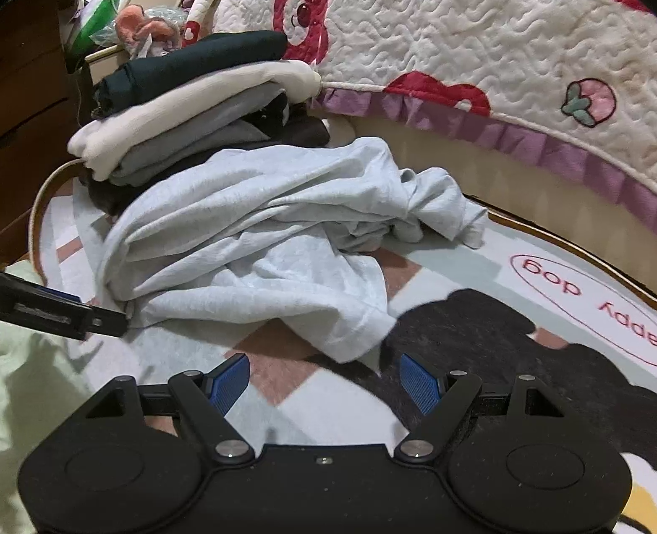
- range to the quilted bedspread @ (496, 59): 29.4cm
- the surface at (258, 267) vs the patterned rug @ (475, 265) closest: the surface at (258, 267)
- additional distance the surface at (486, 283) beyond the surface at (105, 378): 7.0cm
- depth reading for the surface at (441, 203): 31.3cm
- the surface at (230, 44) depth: 31.7cm
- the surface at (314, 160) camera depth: 31.7cm
